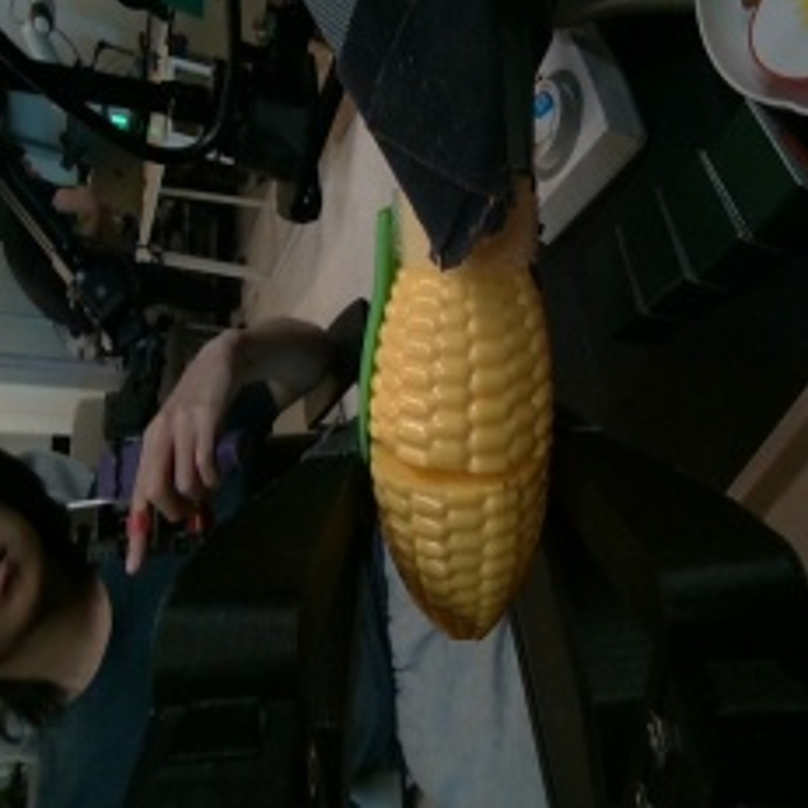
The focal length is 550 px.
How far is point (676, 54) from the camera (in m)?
0.267
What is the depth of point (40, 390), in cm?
369.8
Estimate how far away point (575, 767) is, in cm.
30.2
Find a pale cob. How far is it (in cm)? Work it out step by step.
Pixel: (463, 417)
Edge pixels: (372, 412), (550, 412)
Size in the image = 550 − 372 = 178 px
Physical size ≈ 3.2 cm
Depth = focal length × physical size / size in the image = 550 × 3.2 / 178 = 9.9 cm
